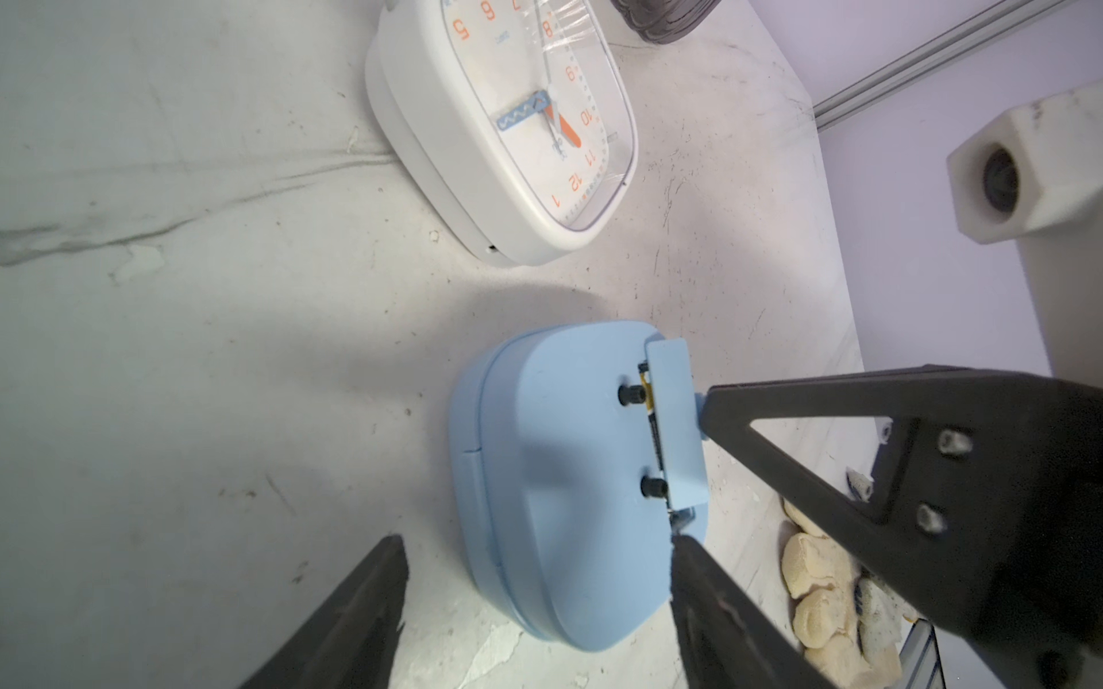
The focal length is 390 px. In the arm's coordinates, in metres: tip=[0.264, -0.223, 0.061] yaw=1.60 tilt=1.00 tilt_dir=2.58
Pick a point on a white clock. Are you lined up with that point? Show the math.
White clock: pixel (506, 120)
Going straight down, the gripper lands at: (520, 553)
Offset right in the image: about -0.013 m
Offset up in the image: about 0.118 m
Image right, in the arm's axes = (cos(yaw), sin(yaw)) = (cos(1.60), sin(1.60)) = (-0.029, 1.000)
Image up, in the arm's axes = (-sin(yaw), cos(yaw)) = (-1.000, -0.029)
Move = offset right * image right + offset up * image up = -0.013 * (-0.029, 1.000) + 0.118 * (-1.000, -0.029) = (-0.118, -0.016) m
New position = tip + move = (0.264, -0.223) + (-0.118, -0.016) = (0.146, -0.239) m
Distance to move = sqrt((-0.118)^2 + (-0.016)^2) = 0.119 m
Lined up (within 0.02 m)? 0.119 >= 0.02, so no
